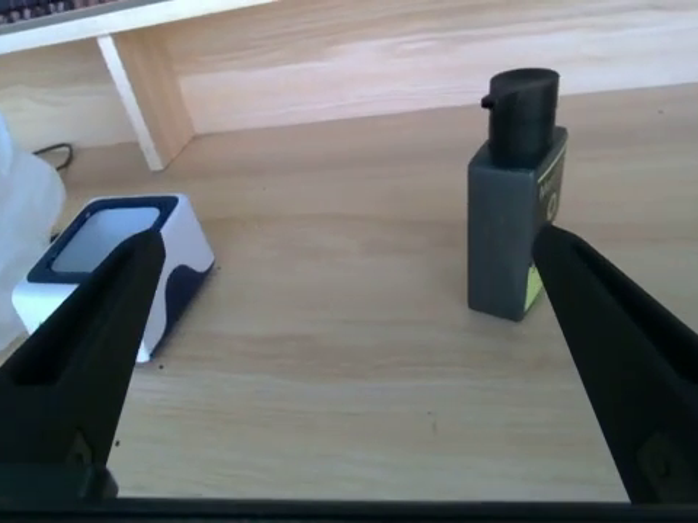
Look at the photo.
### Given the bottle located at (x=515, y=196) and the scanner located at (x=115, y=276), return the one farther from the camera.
The bottle.

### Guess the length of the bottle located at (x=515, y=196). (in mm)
~132 mm.

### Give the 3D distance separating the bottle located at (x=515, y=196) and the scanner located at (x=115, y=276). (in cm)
~19.5 cm.

